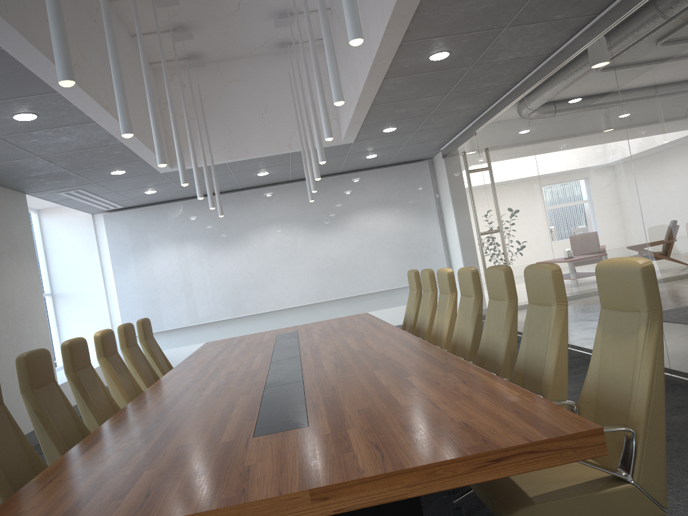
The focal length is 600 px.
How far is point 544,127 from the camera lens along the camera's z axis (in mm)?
7160

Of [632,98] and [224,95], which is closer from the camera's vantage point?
[632,98]

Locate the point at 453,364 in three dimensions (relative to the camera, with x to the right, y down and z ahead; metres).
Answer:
(0.67, 0.65, 3.65)

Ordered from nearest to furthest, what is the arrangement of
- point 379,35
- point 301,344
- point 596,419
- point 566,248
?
point 596,419 < point 379,35 < point 301,344 < point 566,248

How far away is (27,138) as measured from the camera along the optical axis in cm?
622

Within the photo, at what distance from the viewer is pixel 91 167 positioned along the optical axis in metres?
7.99

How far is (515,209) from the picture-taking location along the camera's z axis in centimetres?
846

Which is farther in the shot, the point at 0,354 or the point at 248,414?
the point at 0,354

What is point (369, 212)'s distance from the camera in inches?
480

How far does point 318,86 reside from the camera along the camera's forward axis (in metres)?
4.78

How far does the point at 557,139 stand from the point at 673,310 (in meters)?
2.45

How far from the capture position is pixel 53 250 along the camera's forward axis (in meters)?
11.8

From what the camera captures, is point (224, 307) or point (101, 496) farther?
point (224, 307)

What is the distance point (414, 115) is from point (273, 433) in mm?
6326

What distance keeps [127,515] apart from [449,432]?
1.20 m

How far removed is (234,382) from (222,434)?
1518 millimetres

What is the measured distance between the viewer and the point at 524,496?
104 inches

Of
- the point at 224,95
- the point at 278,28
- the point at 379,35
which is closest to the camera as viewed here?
the point at 379,35

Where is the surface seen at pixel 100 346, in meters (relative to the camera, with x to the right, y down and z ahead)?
(-2.31, 0.84, 5.66)

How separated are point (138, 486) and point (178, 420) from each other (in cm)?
110

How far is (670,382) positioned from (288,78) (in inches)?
258

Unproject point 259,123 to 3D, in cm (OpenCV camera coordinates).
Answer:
(-128, -203, 904)

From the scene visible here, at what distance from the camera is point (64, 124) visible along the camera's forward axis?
600cm
